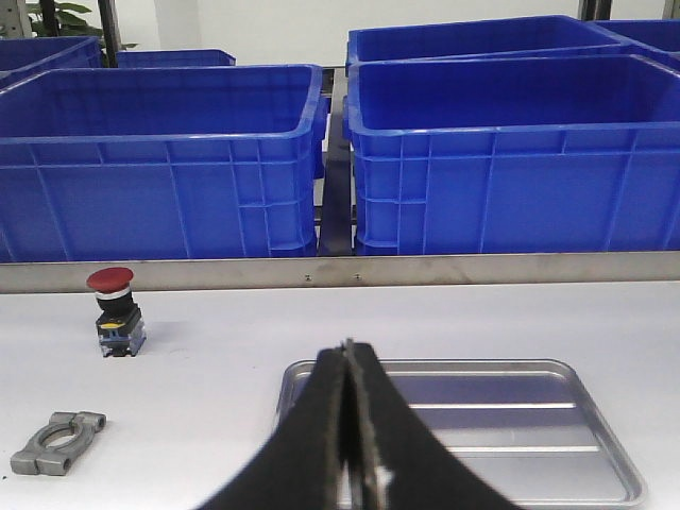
Query: tool tip to the silver tray at x=523, y=422, distance please
Roughly is fine. Tell me briefly.
Result: Approximately 31 cm.
